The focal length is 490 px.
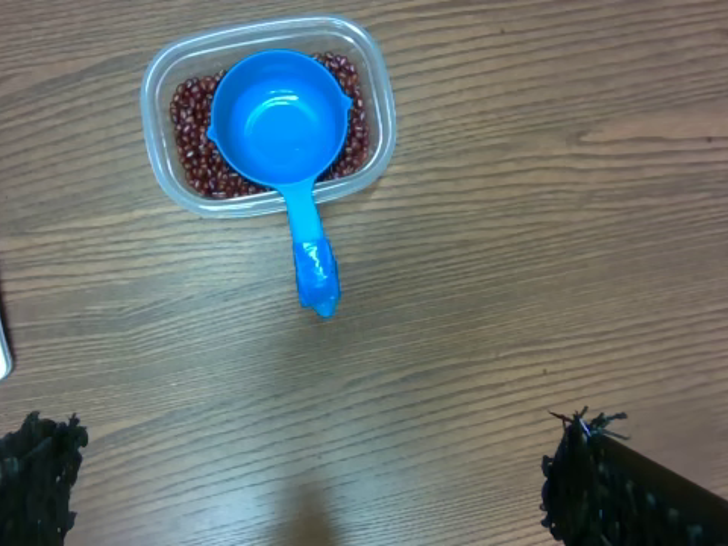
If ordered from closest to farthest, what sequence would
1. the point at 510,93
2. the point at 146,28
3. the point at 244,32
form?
1. the point at 244,32
2. the point at 146,28
3. the point at 510,93

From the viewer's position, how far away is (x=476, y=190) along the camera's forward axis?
1.328 ft

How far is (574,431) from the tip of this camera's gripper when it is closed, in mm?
48

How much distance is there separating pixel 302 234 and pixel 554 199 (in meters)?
0.23

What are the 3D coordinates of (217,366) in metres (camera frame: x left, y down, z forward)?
(0.117, 0.075, 0.385)

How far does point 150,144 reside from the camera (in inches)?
11.78

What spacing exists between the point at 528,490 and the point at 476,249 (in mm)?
209

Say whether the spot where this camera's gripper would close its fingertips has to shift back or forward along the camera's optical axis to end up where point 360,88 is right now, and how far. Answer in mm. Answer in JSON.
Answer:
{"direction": "forward", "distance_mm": 244}

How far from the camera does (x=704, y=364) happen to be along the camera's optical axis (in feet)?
1.45

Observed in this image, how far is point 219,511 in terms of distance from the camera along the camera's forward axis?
0.39 meters

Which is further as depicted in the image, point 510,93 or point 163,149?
point 510,93

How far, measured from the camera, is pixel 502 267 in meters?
0.41

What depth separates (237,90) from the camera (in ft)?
1.05

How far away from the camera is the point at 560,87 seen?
1.340 feet

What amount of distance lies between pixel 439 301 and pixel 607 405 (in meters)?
0.17

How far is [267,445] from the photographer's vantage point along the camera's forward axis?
395mm

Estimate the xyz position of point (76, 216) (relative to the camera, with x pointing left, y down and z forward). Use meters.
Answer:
(0.224, -0.044, 0.362)

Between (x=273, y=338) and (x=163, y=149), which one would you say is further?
(x=273, y=338)

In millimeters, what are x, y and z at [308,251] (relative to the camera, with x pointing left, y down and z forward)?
(34, -13, 300)

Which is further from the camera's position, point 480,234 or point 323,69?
point 480,234

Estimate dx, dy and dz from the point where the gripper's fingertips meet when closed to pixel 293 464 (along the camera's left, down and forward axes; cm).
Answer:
(4.9, 12.3, 30.4)

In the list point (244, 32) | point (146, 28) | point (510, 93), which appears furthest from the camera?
point (510, 93)

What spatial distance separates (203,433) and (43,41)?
0.33 metres

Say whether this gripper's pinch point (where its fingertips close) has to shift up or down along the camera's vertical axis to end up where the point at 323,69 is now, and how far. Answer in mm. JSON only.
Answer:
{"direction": "up", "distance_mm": 164}

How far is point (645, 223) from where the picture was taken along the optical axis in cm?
42.6

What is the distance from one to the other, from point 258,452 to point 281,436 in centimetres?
2.3

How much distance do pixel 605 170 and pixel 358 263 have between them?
21.6cm
